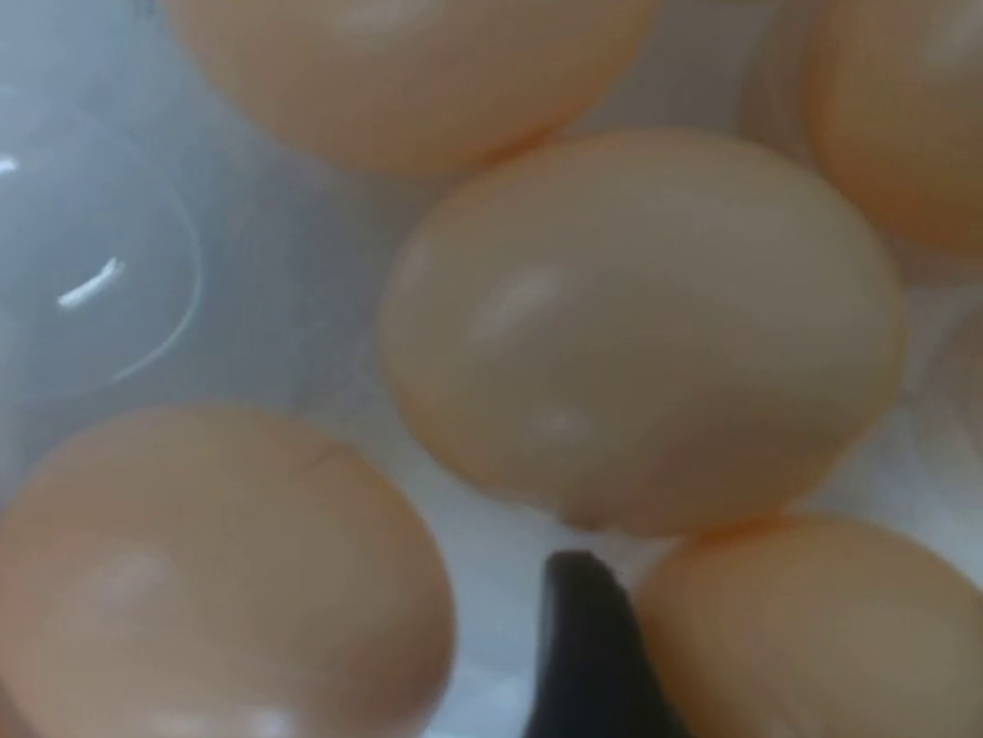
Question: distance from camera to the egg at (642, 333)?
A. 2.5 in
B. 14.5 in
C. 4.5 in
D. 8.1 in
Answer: C. 4.5 in

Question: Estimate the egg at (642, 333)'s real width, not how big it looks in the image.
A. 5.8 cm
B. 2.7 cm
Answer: A. 5.8 cm

